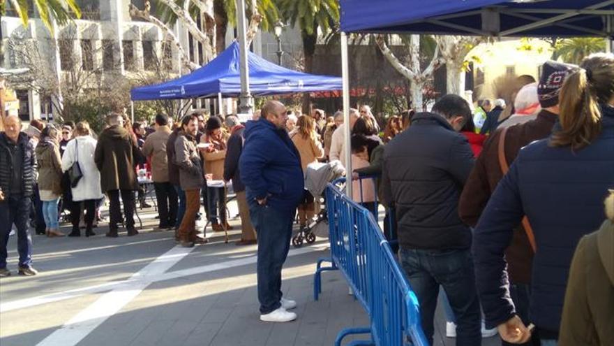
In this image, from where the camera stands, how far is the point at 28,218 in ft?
30.3

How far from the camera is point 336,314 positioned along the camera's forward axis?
22.5ft

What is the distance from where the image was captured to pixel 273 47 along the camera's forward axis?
53.4m

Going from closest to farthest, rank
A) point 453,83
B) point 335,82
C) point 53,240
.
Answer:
1. point 53,240
2. point 335,82
3. point 453,83

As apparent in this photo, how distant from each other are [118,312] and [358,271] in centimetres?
277

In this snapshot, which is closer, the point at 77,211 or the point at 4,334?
the point at 4,334

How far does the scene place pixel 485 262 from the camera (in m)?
2.87

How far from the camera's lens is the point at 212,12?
22734mm

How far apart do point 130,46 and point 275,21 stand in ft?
68.7

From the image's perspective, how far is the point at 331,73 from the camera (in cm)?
4916

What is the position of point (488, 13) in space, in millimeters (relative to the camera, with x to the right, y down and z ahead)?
(1672, -1469, 7059)

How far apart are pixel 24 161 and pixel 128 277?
1.86 m

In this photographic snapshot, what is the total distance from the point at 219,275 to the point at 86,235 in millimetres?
4389

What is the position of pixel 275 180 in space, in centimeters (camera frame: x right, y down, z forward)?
(-26, 7, 650)

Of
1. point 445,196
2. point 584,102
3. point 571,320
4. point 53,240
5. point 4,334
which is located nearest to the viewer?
point 571,320

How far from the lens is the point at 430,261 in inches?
177

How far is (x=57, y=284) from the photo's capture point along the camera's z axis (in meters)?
8.71

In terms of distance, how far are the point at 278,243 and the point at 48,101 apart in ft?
122

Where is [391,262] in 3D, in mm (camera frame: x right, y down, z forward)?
(426, 449, 3844)

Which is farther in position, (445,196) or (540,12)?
(540,12)

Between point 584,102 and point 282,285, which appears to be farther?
point 282,285

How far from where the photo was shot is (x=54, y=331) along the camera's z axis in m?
6.74

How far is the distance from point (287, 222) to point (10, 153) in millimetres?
4156
